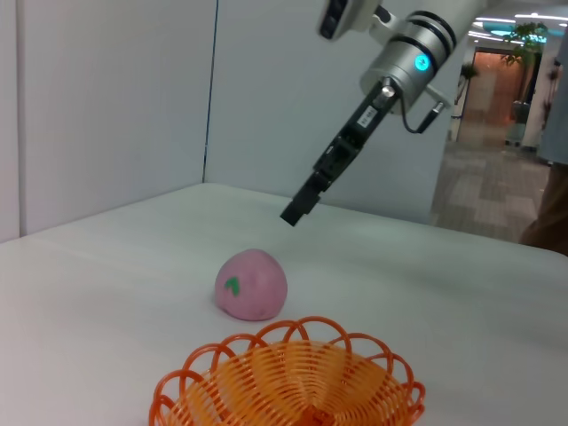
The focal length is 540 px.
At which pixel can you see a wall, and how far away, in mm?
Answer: [116, 106], 650 millimetres
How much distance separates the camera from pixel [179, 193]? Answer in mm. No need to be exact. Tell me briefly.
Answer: Approximately 799 millimetres.
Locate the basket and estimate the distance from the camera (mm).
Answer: [284, 382], 334 millimetres
